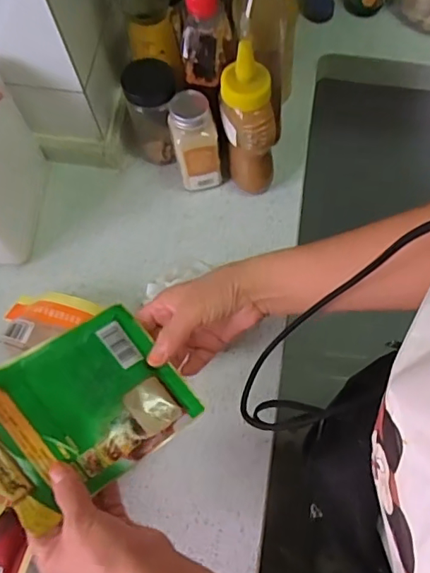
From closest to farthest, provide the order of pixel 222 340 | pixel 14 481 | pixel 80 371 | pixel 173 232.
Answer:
pixel 14 481 < pixel 80 371 < pixel 222 340 < pixel 173 232

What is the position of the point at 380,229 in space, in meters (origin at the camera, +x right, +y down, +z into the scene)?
(0.135, -0.046, 0.421)

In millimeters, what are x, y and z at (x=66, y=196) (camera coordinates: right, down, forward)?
(-183, -111, 713)

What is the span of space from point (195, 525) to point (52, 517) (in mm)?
169

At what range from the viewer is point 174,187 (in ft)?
2.292

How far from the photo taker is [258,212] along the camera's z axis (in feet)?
2.171

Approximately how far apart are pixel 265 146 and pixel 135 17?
0.190 metres

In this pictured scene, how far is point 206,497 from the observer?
522mm

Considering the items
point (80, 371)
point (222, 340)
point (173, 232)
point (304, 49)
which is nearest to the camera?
point (80, 371)

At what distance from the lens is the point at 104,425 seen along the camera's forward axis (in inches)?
16.68

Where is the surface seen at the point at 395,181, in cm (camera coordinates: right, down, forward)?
(36.5, -20.9, 104.5)

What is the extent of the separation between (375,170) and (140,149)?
21.03 inches

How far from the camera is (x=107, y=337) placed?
45.3 centimetres

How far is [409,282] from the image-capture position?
41.5cm

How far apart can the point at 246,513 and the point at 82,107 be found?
47.6 centimetres

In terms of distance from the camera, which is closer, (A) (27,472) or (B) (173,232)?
(A) (27,472)

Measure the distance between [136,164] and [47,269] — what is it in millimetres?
177

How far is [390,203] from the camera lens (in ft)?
3.530

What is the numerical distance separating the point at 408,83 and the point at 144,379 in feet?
2.048

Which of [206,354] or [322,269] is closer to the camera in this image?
[322,269]

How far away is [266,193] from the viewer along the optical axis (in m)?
0.667

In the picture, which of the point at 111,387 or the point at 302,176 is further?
the point at 302,176

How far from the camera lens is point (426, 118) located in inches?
36.07
